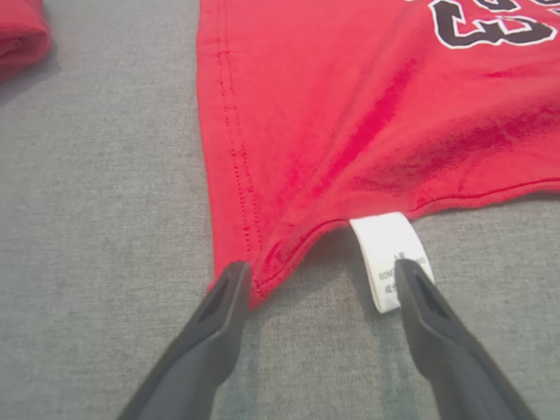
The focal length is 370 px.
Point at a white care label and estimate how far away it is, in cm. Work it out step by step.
Position in the image: (384, 251)
Endpoints: (365, 267), (424, 250)
Size in the image = √((424 - 365)² + (267 - 250)²) = 61 px
Actual size ≈ 2.1 cm
Depth = focal length · actual size / size in the image = 370 · 2.1 / 61 = 12.7 cm
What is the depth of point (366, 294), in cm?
13.1
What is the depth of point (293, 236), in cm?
12.7
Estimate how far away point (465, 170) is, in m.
0.154
